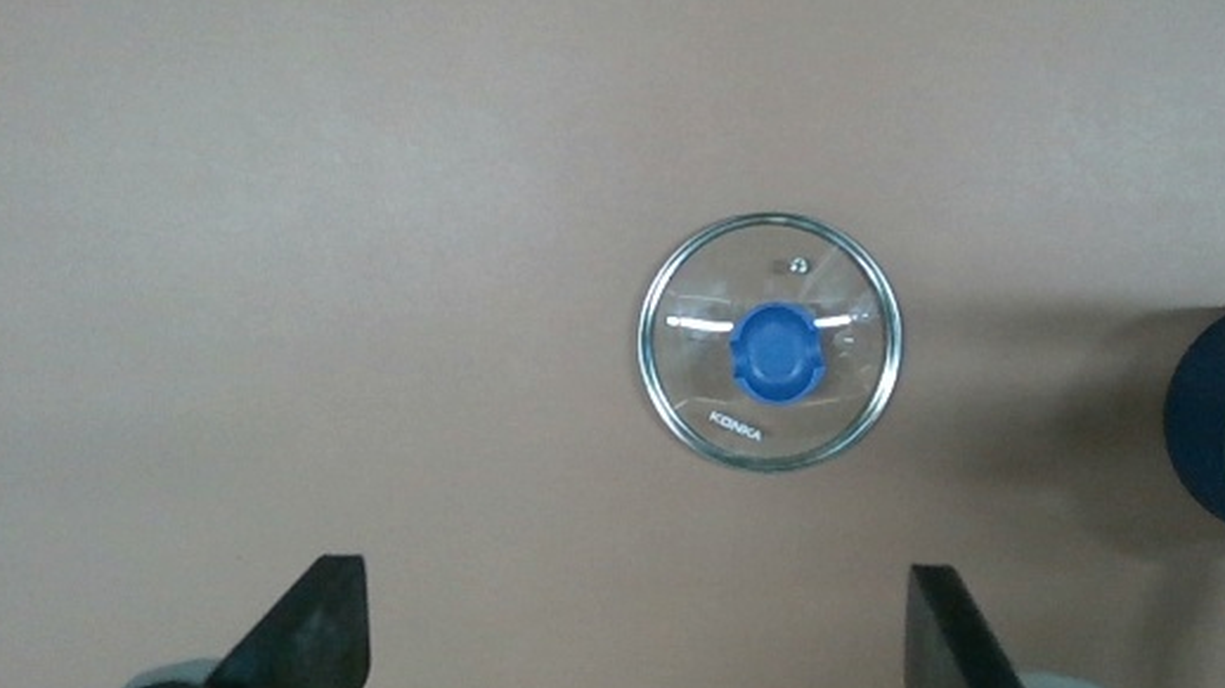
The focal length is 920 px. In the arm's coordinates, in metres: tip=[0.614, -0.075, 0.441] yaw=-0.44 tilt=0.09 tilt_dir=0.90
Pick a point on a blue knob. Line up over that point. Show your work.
Blue knob: at (774, 341)
Where the gripper would land: (668, 363)
Gap right in the picture ≈ 0.066 m
Gap up in the picture ≈ 0.018 m
Picture right, in the arm's axes = (cos(yaw), sin(yaw)) = (cos(-0.44), sin(-0.44)) = (0.905, -0.426)
Picture up, in the arm's axes = (-sin(yaw), cos(yaw)) = (0.426, 0.905)
Move = gap right × picture right + gap up × picture up = 0.066 × (0.905, -0.426) + 0.018 × (0.426, 0.905) = (0.067, -0.012) m
Target = tip + move = (0.614, -0.075) + (0.067, -0.012) = (0.681, -0.087) m
Length of the move = √(0.067² + (-0.012)²) = 0.068 m
Already lined up (within 0.02 m)? 0.068 ≥ 0.02, so no
